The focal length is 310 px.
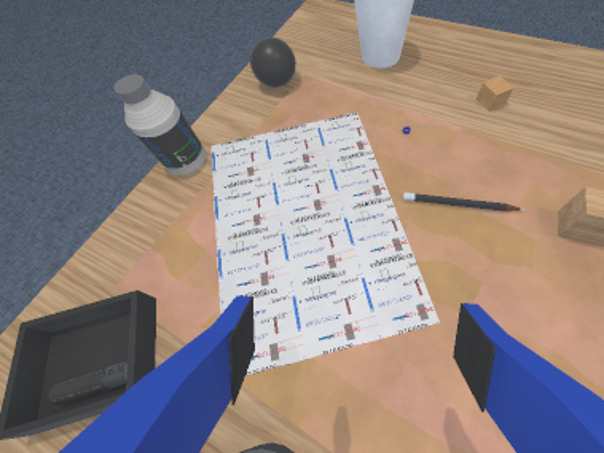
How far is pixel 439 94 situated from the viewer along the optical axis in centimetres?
42.3

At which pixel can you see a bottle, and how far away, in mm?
(160, 126), 362 mm

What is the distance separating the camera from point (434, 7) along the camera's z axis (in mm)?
1630

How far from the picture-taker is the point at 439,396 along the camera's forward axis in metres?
0.266

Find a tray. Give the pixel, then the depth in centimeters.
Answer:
(74, 356), 34.3 centimeters

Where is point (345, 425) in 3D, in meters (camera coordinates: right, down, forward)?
(0.040, 0.169, 0.272)

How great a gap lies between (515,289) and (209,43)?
196.7cm

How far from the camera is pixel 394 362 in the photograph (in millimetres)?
285

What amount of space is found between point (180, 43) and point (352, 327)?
2.014 meters

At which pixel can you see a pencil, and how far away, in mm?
[459,201], 334 mm

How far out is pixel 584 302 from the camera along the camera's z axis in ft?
0.898

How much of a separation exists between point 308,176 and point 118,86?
21.9 centimetres

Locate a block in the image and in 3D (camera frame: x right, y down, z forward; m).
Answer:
(596, 216), at (0.275, -0.009, 0.259)

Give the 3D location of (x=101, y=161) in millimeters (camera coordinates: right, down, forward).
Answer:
(-856, -286, 1473)

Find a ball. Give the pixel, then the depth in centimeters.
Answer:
[273,63], 43.0 centimeters

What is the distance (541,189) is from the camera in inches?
13.07

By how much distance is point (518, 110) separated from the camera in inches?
15.24

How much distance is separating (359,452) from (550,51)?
58.4 cm

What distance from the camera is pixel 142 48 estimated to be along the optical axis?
1846mm
